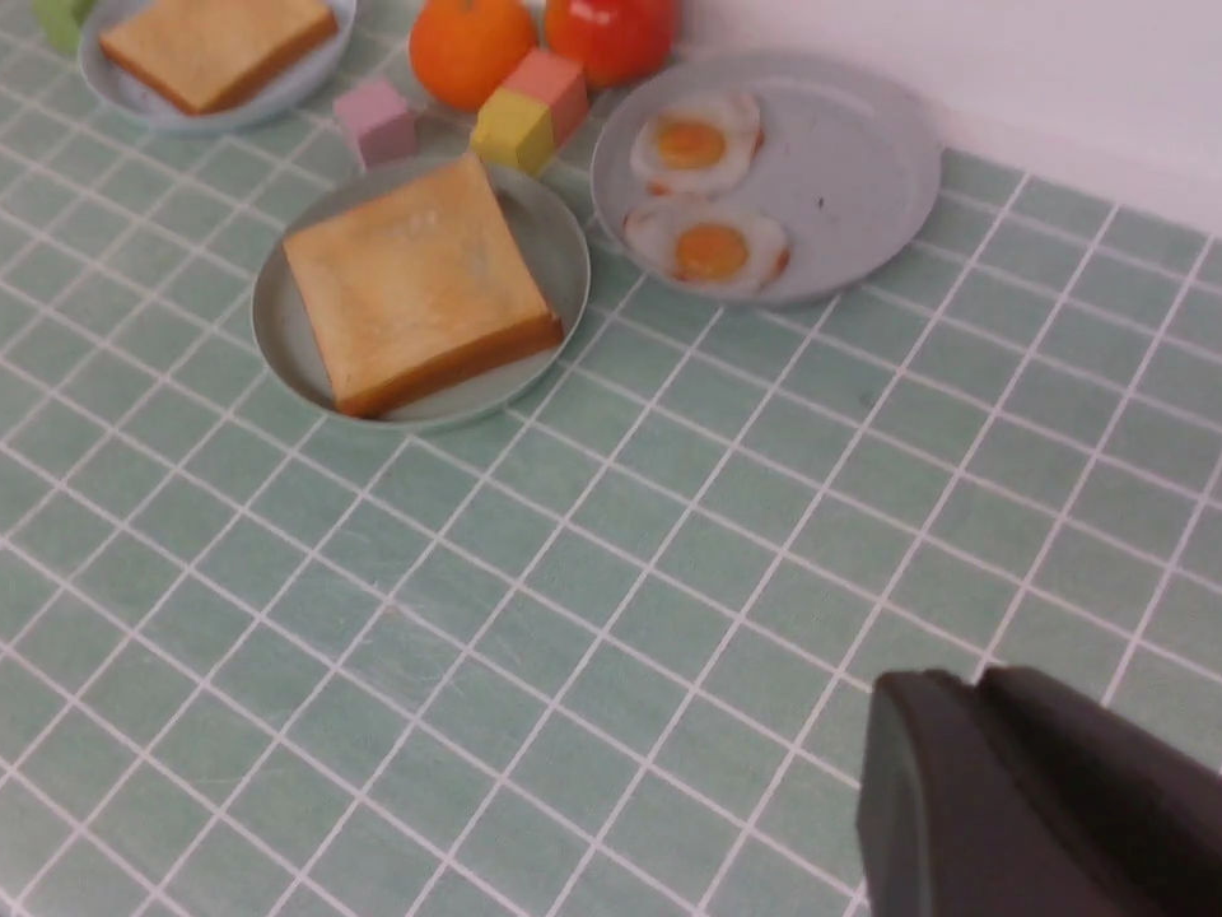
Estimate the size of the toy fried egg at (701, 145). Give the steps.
Real size ~ 7.5 cm
Endpoints: (631, 154), (763, 138)
Size in pixels = sqrt((763 - 631)**2 + (154 - 138)**2) = 133 px
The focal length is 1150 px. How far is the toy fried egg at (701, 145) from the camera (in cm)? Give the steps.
Depth = focal length * real size / size in pixels = 1150 * 7.5 / 133 = 64.8 cm
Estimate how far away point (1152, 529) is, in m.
0.520
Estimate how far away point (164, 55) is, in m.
0.764
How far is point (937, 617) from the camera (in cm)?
51.3
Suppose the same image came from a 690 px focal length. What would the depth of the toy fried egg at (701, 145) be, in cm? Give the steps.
Depth = focal length * real size / size in pixels = 690 * 7.5 / 133 = 38.9 cm
